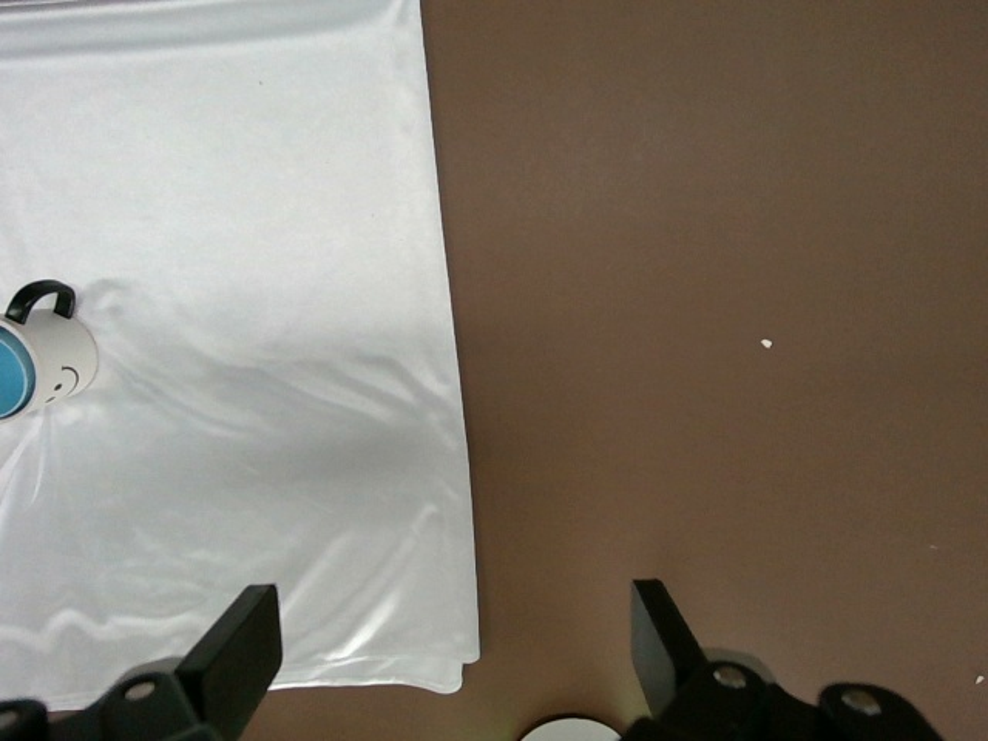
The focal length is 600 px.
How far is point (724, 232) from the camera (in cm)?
55.6
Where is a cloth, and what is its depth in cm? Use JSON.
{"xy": [249, 232], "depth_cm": 55.5}
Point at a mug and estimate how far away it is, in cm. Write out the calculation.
Location: (68, 354)
Opposite edges: (49, 280), (49, 403)
Apparent size = 403 − 280 = 123 px
True size ≈ 10.9 cm
Distance from the camera = focal length × true size / apparent size = 600 × 10.9 / 123 = 53.2 cm
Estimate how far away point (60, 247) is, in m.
0.557
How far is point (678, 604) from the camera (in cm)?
64.5
